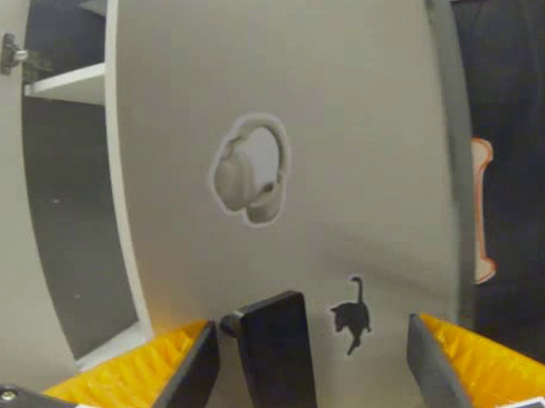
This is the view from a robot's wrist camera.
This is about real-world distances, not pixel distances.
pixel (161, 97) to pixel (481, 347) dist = 6.3 inches
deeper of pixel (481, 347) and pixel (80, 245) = Pixel (80, 245)
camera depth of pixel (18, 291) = 16.7 inches
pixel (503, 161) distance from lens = 24.1 inches
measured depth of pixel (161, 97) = 5.7 inches
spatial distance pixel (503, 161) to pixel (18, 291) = 31.8 inches
